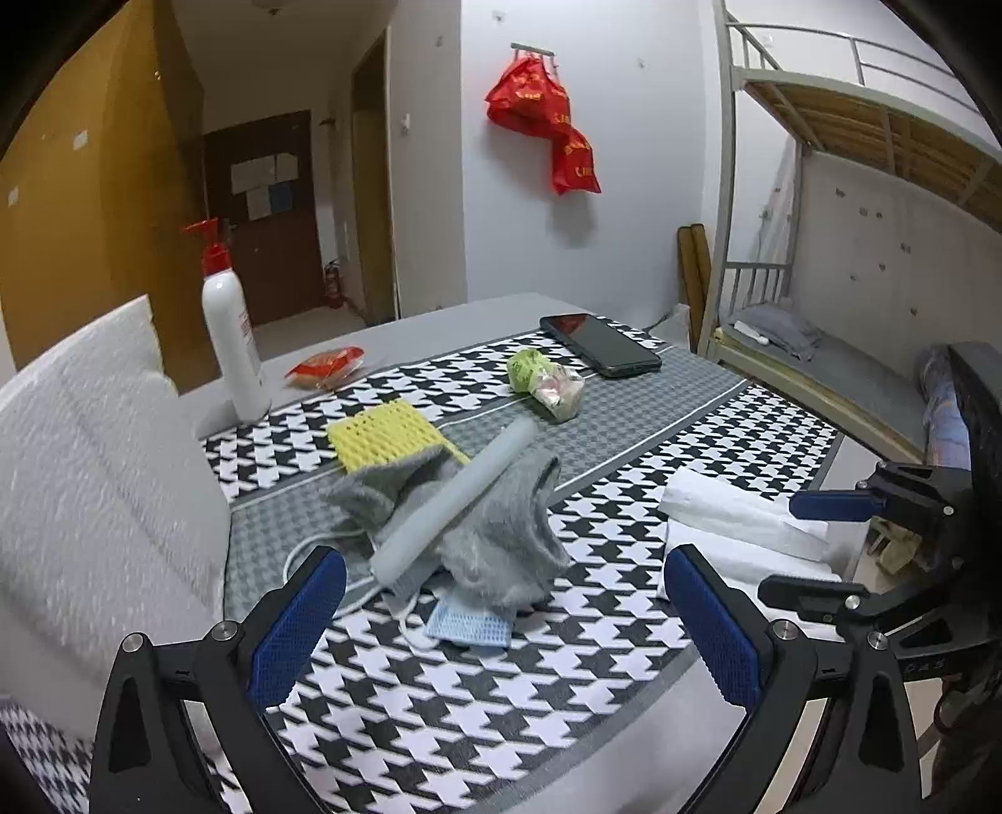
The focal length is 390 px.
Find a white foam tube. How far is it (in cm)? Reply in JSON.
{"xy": [471, 481], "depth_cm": 18.2}
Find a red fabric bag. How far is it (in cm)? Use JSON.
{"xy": [572, 151], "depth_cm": 116.3}
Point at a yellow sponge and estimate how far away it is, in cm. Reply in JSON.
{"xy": [384, 433], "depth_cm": 25.5}
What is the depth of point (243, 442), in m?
0.292
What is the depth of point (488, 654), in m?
0.156
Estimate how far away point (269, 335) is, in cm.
282.9
